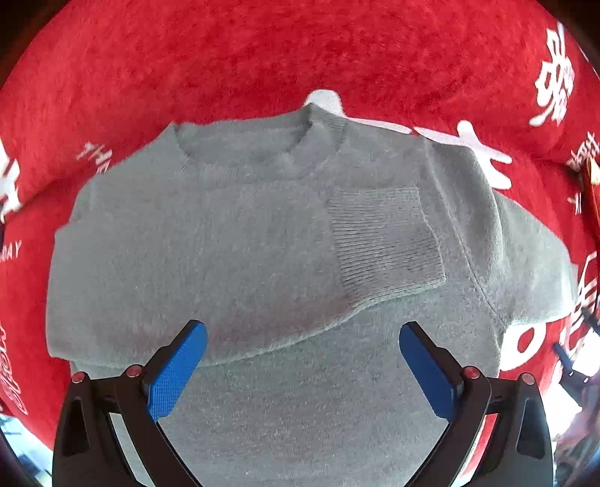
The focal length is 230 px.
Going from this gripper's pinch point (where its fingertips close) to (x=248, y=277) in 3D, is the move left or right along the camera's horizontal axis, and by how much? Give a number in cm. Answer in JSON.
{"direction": "left", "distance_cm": 4.4}

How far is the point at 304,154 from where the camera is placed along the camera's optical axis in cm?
20.2

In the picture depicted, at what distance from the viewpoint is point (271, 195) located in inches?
7.65

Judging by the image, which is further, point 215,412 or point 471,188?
point 471,188

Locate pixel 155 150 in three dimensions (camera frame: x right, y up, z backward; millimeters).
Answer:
(-159, 111, -191)

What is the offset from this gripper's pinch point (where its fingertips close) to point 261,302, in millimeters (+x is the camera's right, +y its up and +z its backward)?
(-33, -4, -50)

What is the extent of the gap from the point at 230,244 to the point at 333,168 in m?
0.116

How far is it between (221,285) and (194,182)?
0.099 meters

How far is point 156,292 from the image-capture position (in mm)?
172

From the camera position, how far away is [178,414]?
152 mm

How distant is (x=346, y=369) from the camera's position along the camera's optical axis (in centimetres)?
17.7

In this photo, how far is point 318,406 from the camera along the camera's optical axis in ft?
0.552

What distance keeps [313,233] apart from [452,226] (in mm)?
150

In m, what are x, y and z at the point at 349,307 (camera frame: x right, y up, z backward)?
(0.039, -0.045, -0.186)

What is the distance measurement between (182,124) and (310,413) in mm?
316

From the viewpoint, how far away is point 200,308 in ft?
0.570

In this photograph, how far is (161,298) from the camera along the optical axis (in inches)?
6.73

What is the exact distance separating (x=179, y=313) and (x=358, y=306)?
0.153 metres

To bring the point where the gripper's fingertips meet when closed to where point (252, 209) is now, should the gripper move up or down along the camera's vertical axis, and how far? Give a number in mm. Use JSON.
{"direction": "up", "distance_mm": 72}

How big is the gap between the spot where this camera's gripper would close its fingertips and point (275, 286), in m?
0.058

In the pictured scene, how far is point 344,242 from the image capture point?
194 mm

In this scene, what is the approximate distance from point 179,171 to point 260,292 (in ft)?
0.463

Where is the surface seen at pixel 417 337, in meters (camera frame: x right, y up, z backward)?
(0.054, -0.040, -0.094)
